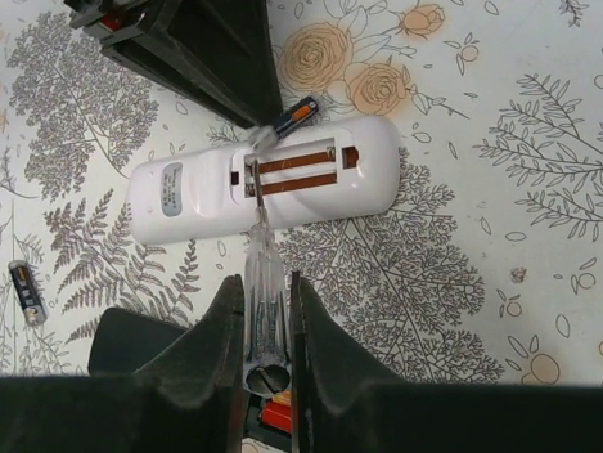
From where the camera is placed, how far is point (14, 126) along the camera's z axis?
0.33m

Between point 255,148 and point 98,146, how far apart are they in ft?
0.39

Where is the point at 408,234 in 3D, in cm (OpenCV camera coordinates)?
(4.7, 0.4, 22.6)

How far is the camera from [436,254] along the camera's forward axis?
8.66 inches

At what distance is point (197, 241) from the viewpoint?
26.3 cm

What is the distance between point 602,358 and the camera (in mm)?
191

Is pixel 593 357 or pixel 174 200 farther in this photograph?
pixel 174 200

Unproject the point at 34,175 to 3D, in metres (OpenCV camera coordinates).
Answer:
(-0.173, -0.033, 0.317)

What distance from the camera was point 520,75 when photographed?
223 millimetres

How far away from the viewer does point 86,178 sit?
300 millimetres

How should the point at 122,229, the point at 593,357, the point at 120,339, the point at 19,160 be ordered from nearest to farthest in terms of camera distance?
the point at 593,357 → the point at 120,339 → the point at 122,229 → the point at 19,160

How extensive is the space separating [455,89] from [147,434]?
22.3 centimetres

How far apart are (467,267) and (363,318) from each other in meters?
0.05

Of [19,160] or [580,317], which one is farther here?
[19,160]

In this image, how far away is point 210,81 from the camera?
0.21 metres

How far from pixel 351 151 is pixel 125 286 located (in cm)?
14.5

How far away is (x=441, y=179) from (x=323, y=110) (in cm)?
6.9

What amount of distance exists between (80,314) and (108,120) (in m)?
0.12

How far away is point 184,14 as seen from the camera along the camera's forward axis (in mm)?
196

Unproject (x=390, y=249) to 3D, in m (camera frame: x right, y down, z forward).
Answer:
(0.039, 0.010, 0.227)

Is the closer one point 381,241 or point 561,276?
point 561,276

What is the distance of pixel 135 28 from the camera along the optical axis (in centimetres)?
18.0

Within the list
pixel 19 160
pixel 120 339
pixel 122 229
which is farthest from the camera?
pixel 19 160
